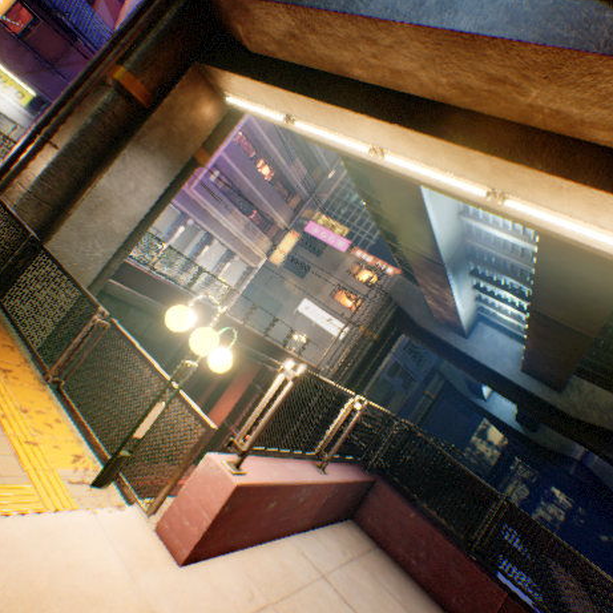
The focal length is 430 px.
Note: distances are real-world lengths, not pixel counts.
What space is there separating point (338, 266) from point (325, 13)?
125 feet

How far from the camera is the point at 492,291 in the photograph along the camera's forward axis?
20314 mm

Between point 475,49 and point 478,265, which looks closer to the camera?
point 475,49

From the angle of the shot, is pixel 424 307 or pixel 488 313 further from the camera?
pixel 424 307

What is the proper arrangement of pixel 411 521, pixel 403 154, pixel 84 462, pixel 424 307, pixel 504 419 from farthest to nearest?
pixel 504 419 → pixel 424 307 → pixel 411 521 → pixel 403 154 → pixel 84 462

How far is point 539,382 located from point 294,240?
2058 cm

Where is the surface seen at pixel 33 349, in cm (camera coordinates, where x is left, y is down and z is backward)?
(395, 58, -635)

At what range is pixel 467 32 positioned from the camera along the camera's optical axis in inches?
202

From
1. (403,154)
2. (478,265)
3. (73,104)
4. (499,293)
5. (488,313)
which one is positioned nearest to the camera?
(403,154)

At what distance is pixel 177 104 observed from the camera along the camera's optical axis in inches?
395

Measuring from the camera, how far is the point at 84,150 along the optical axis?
9.51 metres

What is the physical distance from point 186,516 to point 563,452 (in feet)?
160

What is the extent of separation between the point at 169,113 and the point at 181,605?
973cm

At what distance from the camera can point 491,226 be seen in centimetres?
1416

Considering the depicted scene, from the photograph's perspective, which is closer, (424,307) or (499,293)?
(499,293)

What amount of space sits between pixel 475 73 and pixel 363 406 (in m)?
5.16

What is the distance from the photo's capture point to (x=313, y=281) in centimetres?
4522

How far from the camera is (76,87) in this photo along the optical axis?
947 cm

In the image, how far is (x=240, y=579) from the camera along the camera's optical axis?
484 centimetres

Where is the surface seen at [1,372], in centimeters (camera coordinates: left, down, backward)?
(366, 77, -531)

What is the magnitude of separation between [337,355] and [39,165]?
3403cm

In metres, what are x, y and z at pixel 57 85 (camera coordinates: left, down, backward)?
(11.12, -9.97, -18.62)

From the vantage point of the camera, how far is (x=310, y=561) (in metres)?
6.23
